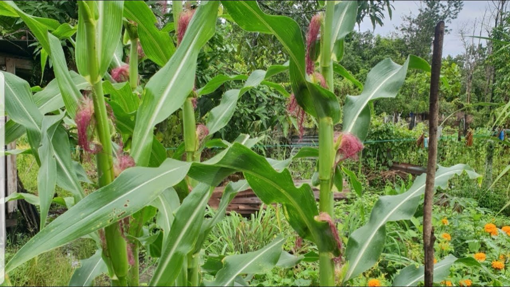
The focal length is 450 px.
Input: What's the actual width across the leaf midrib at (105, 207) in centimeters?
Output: 0.9 centimeters
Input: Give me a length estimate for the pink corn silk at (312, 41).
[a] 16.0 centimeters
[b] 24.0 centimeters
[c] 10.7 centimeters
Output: a
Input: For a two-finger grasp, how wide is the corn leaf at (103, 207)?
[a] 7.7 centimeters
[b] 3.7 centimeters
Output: a
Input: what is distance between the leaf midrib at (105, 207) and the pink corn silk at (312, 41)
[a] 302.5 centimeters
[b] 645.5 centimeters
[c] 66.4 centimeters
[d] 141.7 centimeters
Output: c
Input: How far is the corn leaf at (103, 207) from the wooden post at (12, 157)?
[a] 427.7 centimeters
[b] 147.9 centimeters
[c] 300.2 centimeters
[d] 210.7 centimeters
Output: c
